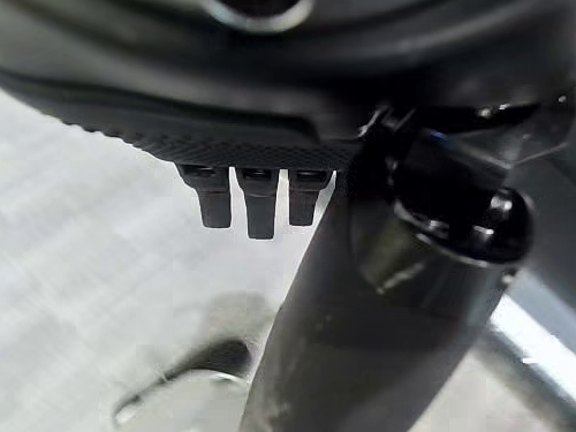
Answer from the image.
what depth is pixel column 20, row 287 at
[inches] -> ~21.3in
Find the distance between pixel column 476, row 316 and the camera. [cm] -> ~5.7cm
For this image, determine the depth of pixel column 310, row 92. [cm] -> ~5.4cm
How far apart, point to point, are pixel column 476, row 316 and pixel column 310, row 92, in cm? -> ~4.6cm
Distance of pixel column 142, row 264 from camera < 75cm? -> yes
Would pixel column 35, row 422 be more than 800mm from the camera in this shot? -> no
